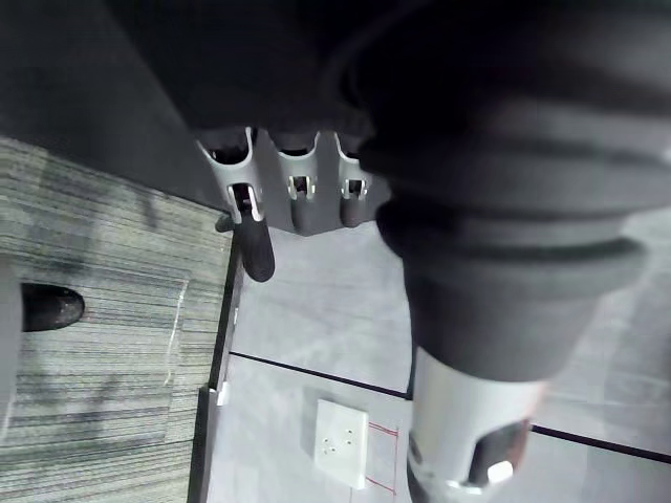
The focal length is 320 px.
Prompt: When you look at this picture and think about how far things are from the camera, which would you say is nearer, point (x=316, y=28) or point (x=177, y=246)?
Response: point (x=316, y=28)

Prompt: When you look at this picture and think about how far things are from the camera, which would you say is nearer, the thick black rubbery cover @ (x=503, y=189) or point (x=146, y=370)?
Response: the thick black rubbery cover @ (x=503, y=189)

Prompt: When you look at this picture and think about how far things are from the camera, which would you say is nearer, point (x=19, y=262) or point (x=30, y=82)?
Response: point (x=30, y=82)

